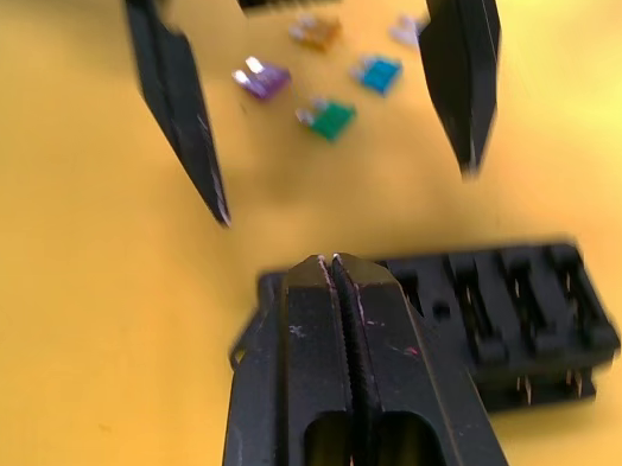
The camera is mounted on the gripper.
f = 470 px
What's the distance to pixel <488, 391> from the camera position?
Approx. 12.7 cm
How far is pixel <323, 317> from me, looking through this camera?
Approx. 7.1 cm
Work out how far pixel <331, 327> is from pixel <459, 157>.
Approx. 9.2 cm
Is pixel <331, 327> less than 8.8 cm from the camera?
Yep
